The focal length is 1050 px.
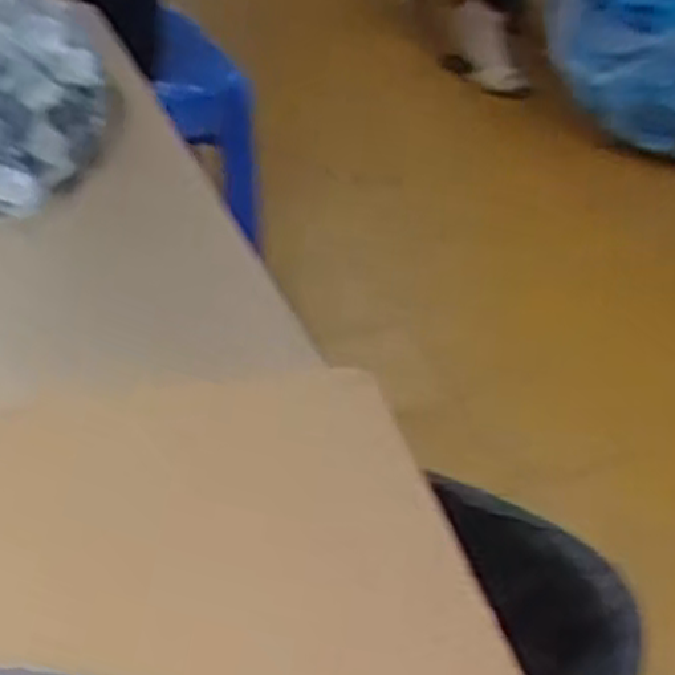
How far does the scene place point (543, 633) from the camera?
3.106ft

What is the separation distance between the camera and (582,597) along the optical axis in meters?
0.95

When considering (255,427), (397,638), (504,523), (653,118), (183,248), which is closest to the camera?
(397,638)

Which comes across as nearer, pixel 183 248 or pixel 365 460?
pixel 365 460

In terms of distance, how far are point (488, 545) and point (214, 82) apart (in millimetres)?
883

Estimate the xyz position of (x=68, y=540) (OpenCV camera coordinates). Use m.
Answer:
(-0.126, 0.095, 0.480)

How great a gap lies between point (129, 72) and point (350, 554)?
1.567 feet

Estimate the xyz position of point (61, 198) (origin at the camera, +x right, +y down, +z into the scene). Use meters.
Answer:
(-0.184, -0.093, 0.691)

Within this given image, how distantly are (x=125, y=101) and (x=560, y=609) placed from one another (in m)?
0.58

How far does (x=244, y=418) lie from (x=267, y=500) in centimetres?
4.2

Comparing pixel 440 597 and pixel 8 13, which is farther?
pixel 8 13

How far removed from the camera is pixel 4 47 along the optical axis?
690 mm

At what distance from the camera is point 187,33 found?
64.44 inches

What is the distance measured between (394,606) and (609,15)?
2.35 meters

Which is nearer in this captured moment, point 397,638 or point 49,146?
point 397,638

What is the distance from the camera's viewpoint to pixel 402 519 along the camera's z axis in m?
0.50

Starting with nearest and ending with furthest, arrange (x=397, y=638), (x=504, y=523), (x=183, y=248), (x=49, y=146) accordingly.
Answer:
(x=397, y=638), (x=183, y=248), (x=49, y=146), (x=504, y=523)

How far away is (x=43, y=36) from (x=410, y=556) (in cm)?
45.3

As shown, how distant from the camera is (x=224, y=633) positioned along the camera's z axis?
0.46 metres

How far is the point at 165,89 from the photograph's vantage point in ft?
5.00

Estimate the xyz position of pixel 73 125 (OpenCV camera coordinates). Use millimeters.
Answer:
(-178, -143, 702)

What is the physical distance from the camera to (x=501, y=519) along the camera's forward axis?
0.99 meters

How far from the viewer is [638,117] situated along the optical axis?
248.8cm
